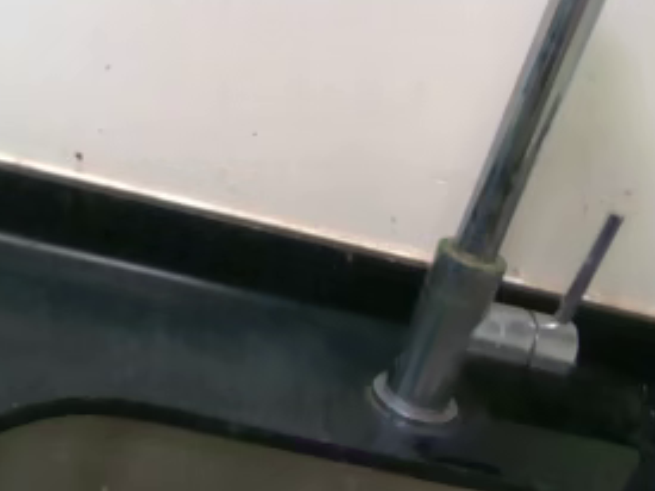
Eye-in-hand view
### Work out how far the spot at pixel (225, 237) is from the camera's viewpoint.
approx. 481 mm

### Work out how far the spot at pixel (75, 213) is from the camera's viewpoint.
approx. 471 mm

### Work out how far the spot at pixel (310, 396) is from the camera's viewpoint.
approx. 407 mm

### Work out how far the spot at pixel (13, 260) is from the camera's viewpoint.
approx. 452 mm

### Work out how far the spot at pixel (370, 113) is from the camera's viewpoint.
approx. 475 mm

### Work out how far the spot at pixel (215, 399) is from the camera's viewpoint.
approx. 384 mm

